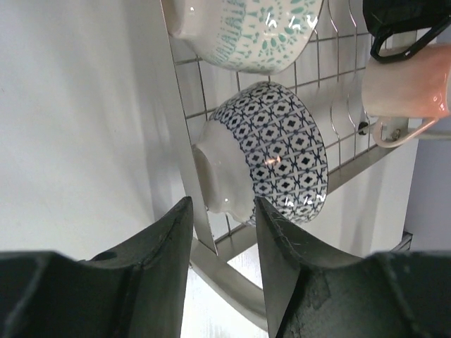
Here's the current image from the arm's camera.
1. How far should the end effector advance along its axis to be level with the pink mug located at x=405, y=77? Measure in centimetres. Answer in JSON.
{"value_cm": 20.0}
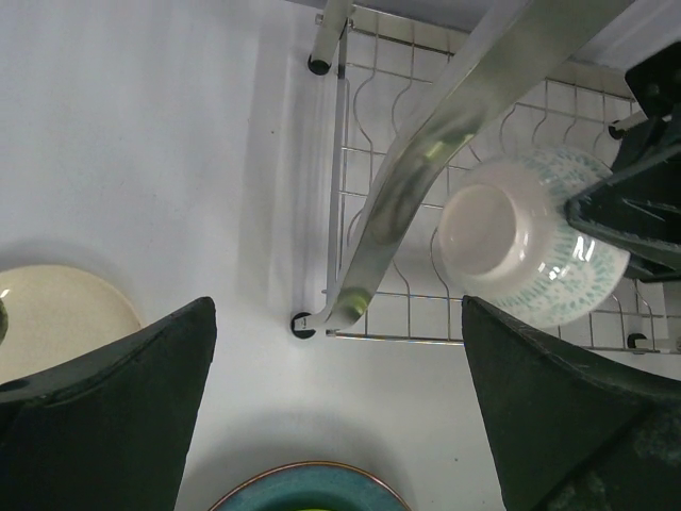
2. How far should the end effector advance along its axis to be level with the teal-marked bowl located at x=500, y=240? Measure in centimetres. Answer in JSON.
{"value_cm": 6.1}
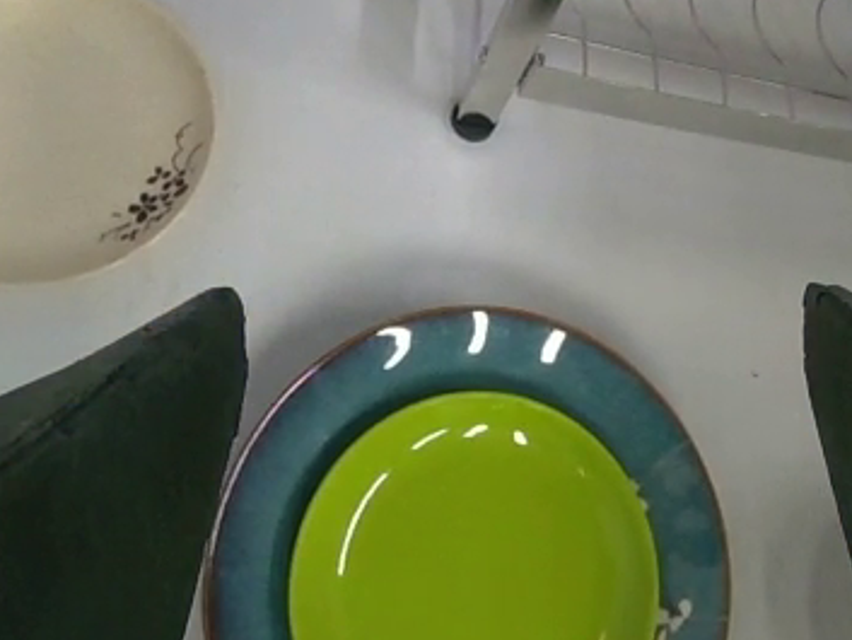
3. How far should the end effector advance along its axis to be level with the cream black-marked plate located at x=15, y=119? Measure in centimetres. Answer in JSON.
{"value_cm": 20.8}
